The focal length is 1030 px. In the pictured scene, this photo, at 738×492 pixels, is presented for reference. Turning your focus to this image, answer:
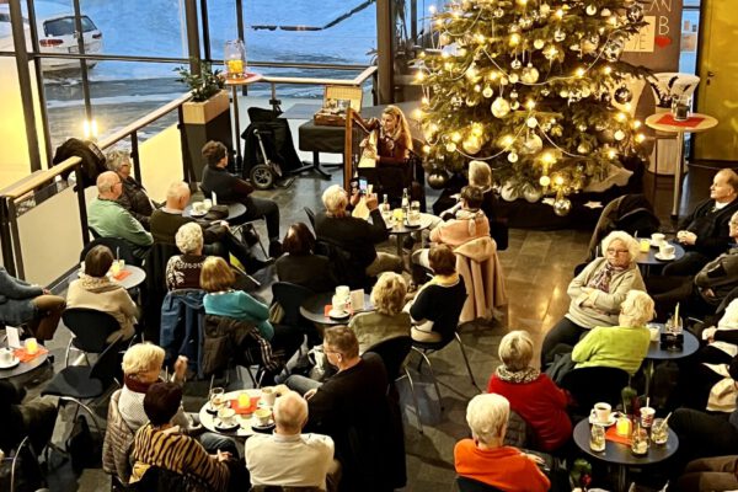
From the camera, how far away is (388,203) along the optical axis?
31.5 ft

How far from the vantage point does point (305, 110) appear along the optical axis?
12305mm

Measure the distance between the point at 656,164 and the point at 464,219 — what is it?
4.55 m

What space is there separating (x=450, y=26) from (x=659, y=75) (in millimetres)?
2897

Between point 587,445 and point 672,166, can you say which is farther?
point 672,166

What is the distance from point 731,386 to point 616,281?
49.6 inches

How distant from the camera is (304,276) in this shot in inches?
281

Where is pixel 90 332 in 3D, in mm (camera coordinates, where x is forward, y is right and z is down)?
(6730, -1829, 569)

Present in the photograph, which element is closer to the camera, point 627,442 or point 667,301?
point 627,442

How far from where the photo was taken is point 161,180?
11.2 m

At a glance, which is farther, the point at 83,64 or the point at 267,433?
the point at 83,64

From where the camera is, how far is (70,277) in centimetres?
923

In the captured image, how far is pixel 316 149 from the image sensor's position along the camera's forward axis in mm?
11758

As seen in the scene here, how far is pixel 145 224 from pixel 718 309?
4760 millimetres

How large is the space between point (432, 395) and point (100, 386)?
7.32ft

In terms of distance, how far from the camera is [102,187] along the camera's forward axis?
834 centimetres

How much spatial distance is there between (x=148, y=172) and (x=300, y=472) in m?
6.70

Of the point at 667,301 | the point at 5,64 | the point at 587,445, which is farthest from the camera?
the point at 5,64

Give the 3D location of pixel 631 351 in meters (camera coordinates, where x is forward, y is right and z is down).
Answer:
(5.86, 1.50, 0.60)

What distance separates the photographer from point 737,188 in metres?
7.89

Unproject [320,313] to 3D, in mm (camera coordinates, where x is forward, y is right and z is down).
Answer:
(6824, -323, 446)

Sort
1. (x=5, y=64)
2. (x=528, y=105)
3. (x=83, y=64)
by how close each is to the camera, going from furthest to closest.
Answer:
(x=5, y=64)
(x=83, y=64)
(x=528, y=105)

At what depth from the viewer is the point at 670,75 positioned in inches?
435
